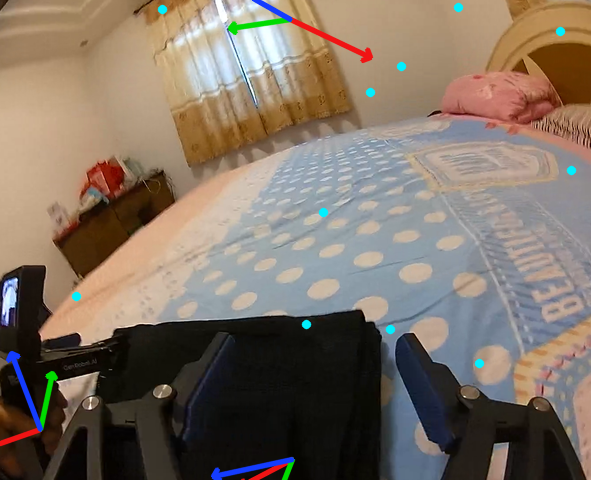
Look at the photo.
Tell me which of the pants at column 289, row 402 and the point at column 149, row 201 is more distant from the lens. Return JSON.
{"estimate": "point at column 149, row 201"}
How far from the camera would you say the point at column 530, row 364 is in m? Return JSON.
{"estimate_m": 0.113}
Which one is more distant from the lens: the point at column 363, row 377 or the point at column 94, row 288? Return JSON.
{"estimate": "point at column 94, row 288"}
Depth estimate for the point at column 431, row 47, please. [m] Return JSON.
{"estimate_m": 1.590}
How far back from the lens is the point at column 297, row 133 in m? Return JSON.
{"estimate_m": 2.179}
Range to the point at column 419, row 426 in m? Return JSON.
{"estimate_m": 0.119}
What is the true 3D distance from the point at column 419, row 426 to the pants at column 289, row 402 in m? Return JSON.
{"estimate_m": 0.080}
